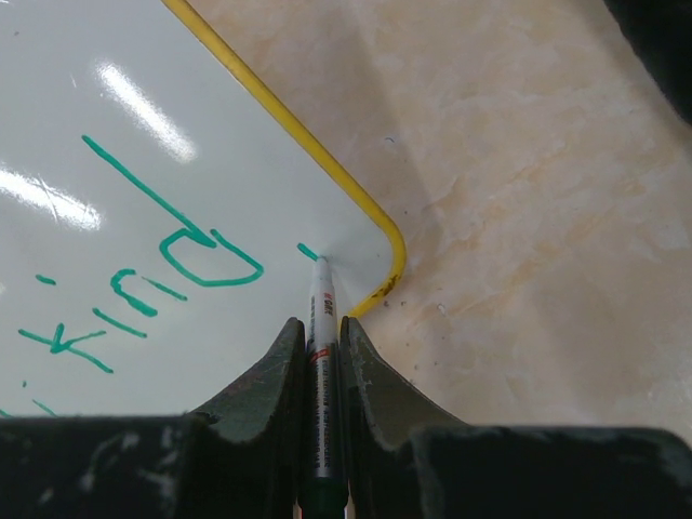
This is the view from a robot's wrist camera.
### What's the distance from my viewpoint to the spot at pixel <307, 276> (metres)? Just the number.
0.210

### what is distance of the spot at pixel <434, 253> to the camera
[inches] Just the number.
9.9

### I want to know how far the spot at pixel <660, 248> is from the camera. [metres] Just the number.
0.205

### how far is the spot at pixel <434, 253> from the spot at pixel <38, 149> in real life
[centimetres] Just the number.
18.5

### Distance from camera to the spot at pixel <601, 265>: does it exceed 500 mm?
no

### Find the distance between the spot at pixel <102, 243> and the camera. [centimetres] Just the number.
19.6

